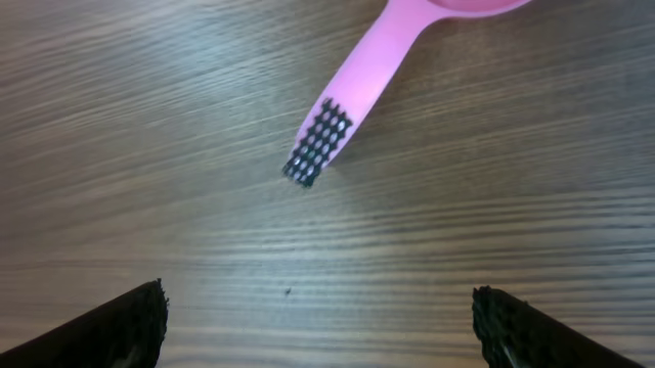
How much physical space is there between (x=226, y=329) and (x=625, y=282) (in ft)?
0.844

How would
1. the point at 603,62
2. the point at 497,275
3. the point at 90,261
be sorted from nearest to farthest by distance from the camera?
the point at 603,62, the point at 497,275, the point at 90,261

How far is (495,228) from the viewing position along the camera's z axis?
18.7 cm

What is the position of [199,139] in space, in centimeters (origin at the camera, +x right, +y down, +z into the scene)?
(-7.8, -2.7, 20.0)

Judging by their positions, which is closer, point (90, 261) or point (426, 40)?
point (426, 40)

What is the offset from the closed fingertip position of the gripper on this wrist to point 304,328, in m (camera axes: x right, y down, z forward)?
(-0.015, 0.068, 0.140)

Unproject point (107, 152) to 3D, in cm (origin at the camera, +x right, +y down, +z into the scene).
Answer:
(-14.3, -2.1, 21.4)

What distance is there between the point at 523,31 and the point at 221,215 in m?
0.194

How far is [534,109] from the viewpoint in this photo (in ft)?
0.535

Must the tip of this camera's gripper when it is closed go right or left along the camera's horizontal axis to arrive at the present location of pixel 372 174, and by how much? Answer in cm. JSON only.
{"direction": "right", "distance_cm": 2.6}

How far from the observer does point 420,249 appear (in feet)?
0.653

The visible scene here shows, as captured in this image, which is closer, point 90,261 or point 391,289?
point 391,289

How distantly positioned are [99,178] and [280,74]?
5.77 inches

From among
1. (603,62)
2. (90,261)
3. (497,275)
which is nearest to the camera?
(603,62)

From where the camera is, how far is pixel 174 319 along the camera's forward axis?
25.5cm

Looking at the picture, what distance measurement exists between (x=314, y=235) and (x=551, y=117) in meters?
0.143

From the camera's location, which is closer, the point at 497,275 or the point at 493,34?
the point at 493,34

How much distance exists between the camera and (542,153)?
6.67 inches

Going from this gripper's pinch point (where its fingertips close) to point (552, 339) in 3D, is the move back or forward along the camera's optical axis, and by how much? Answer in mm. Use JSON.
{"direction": "back", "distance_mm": 28}

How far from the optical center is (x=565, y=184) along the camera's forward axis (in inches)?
6.79

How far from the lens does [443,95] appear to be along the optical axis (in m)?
0.168

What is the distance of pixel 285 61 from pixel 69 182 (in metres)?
0.177

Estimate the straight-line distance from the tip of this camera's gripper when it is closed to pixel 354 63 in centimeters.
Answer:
10.4

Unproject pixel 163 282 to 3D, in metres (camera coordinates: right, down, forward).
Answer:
(-0.121, 0.072, 0.244)

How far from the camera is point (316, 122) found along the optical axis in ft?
0.511

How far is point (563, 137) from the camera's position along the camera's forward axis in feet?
0.542

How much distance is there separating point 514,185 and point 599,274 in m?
0.074
